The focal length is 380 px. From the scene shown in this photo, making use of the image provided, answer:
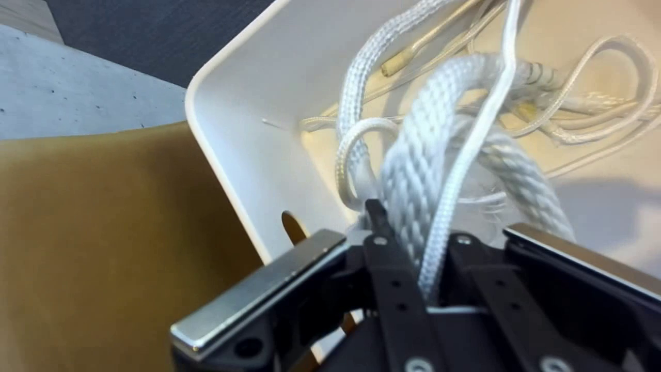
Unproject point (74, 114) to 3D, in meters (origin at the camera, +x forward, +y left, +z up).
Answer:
(0.467, 0.314, 0.089)

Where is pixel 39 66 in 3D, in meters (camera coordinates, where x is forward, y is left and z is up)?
(0.466, 0.357, 0.149)

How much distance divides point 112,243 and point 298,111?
0.187 metres

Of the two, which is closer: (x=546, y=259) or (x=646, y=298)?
(x=646, y=298)

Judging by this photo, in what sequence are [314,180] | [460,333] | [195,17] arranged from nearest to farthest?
[460,333], [314,180], [195,17]

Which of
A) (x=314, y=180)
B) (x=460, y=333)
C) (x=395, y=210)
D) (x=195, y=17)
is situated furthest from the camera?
(x=195, y=17)

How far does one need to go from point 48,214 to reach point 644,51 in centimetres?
41.3

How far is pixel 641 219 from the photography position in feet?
0.944

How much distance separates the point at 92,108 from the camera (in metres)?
0.496

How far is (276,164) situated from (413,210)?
0.183 meters

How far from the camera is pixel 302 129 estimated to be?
0.370 meters

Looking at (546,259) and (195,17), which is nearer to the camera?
(546,259)

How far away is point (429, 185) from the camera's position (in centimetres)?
13.8

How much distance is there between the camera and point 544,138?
309 mm

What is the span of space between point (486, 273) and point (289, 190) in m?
0.212

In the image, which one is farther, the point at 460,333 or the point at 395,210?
the point at 395,210

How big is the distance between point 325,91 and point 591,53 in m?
0.214

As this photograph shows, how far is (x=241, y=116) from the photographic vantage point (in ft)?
0.928

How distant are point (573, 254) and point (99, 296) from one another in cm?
20.9

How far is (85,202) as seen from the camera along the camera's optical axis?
21.7 cm

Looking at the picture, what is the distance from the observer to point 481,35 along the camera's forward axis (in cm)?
32.7

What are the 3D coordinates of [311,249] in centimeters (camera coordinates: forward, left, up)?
(12.2, 0.6, -2.0)

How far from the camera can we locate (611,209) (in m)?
0.294
